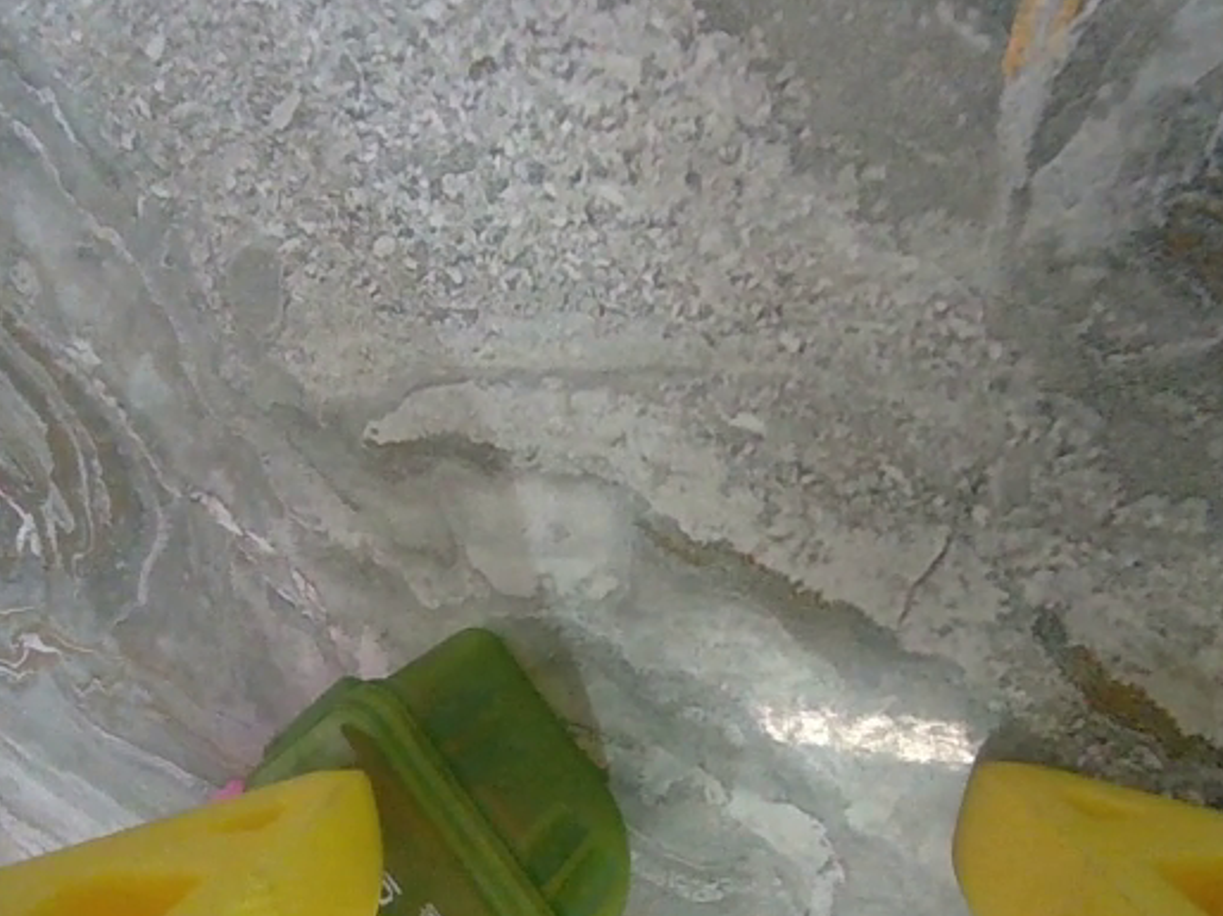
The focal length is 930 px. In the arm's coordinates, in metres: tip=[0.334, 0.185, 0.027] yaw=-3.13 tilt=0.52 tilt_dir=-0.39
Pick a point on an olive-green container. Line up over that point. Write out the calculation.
Olive-green container: pixel (477, 826)
Where the gripper would land: (731, 746)
Error right in the picture ≈ -0.020 m
Error up in the picture ≈ -0.004 m
Picture right, in the arm's axes = (cos(yaw), sin(yaw)) = (cos(-3.13), sin(-3.13)) = (-1.000, -0.012)
Picture up, in the arm's axes = (-sin(yaw), cos(yaw)) = (0.012, -1.000)
Move = error right × picture right + error up × picture up = -0.020 × (-1.000, -0.012) + (-0.004) × (0.012, -1.000) = (0.020, 0.004) m
New position = tip + move = (0.334, 0.185) + (0.020, 0.004) = (0.354, 0.189) m
Distance to move = √(0.020² + 0.004²) = 0.02040 m
Lined up before moving (within 0.02 m)? 0.02040 ≥ 0.02, so no
